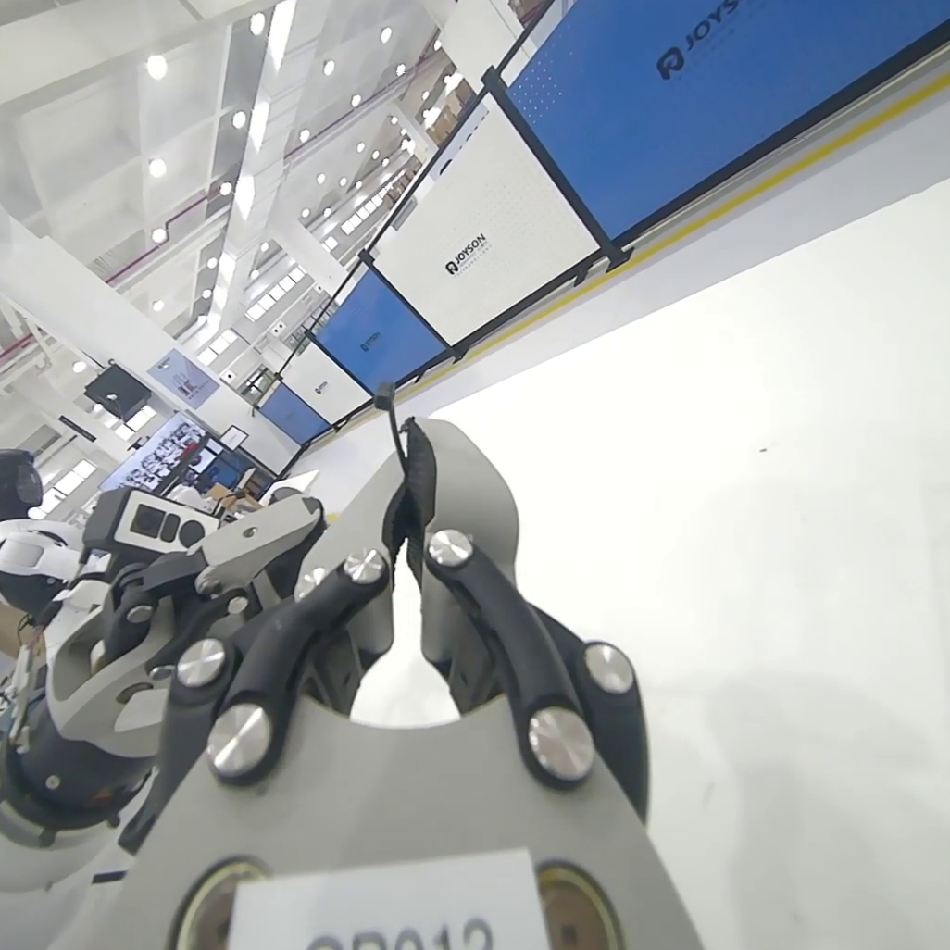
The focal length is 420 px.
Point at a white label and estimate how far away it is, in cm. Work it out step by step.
Location: (471, 910)
Edge pixels: (233, 908), (540, 908)
Size in pixels = 540 - 233 = 307 px
True size ~ 3.2 cm
Depth = focal length * true size / size in pixels = 420 * 3.2 / 307 = 4.4 cm
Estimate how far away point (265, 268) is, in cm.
587.6
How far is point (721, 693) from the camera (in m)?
0.186
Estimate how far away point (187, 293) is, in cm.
567.1
